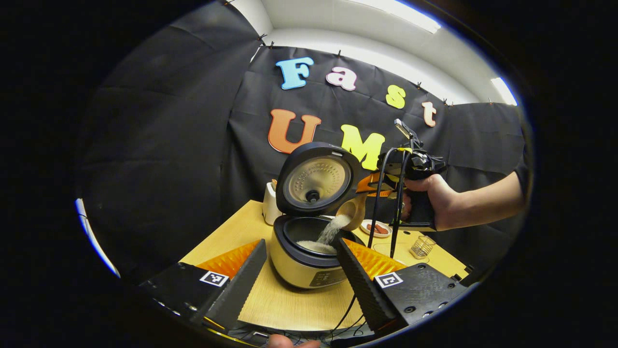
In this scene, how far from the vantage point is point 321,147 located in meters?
0.321

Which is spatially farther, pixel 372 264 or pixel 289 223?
pixel 289 223

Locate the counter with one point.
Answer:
[285,304]

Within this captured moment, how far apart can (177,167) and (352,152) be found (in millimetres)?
987

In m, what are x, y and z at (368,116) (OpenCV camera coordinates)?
(0.391, -0.453, 0.884)

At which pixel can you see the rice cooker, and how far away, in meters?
[309,251], 0.271 meters

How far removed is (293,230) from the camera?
1.314ft

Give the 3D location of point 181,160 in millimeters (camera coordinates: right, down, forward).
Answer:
(-619, -93, 556)

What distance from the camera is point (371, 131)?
0.905m

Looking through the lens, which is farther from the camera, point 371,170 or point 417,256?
point 371,170

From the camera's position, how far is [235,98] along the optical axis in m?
0.749

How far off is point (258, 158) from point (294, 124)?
303mm

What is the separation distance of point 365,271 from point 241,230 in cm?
50.4

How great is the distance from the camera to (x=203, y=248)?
1.009ft

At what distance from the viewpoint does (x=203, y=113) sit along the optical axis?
591 mm

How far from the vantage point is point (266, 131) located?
2.712 ft

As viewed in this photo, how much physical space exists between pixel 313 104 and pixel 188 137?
0.732m

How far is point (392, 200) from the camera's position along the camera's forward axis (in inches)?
38.87

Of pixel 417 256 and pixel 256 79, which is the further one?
pixel 256 79
